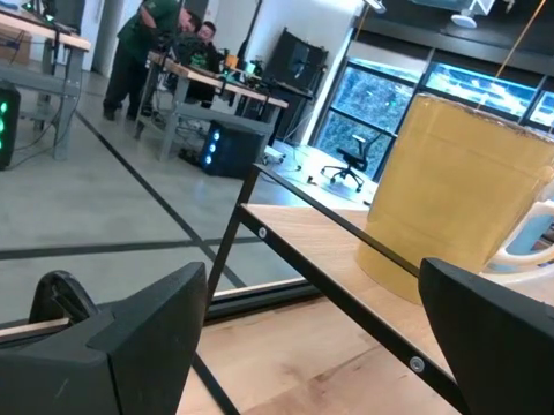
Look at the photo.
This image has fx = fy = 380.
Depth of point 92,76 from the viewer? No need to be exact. 557 cm
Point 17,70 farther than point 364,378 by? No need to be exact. 193 cm
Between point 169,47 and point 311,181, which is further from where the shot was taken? point 311,181
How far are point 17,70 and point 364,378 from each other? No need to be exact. 277 cm
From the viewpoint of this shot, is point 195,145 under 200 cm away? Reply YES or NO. NO
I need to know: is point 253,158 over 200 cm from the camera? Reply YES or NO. YES
